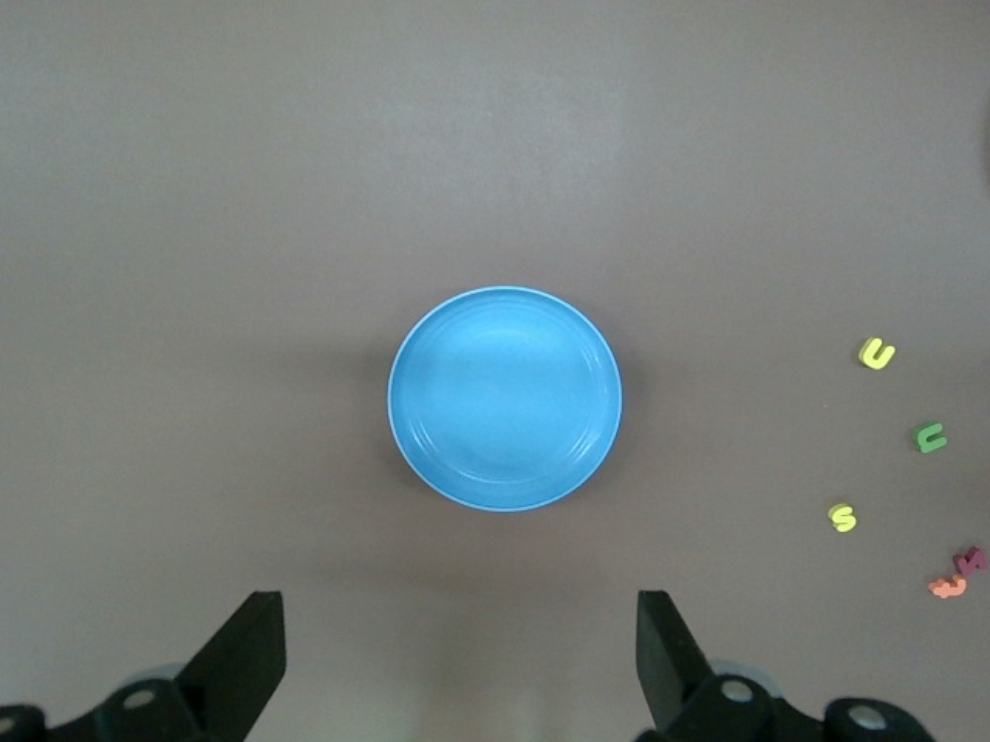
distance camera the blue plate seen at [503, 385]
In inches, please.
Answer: 20.5 inches
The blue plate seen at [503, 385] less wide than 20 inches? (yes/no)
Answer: yes
